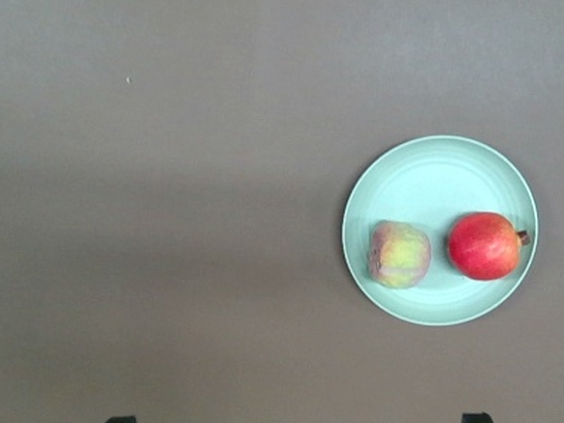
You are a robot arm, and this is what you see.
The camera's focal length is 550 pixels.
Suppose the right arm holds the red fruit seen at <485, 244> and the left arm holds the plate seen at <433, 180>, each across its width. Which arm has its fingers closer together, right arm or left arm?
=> Right arm.
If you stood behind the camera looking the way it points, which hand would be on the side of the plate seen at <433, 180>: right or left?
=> Right.
